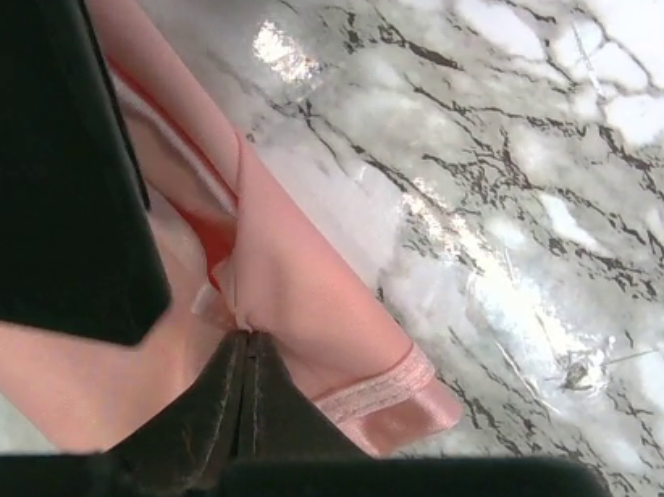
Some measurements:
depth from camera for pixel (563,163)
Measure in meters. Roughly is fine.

0.16

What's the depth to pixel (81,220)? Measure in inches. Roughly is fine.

3

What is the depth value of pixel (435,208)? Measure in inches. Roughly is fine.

6

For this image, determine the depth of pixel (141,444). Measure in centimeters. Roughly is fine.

8

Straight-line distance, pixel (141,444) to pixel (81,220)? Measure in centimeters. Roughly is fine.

3

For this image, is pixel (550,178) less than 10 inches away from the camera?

yes

